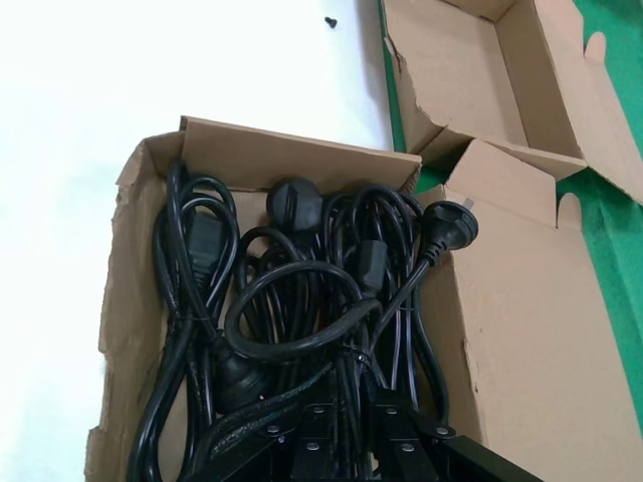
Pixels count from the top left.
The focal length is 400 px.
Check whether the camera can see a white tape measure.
No
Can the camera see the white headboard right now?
No
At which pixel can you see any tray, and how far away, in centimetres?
(291,142), 24.9 centimetres
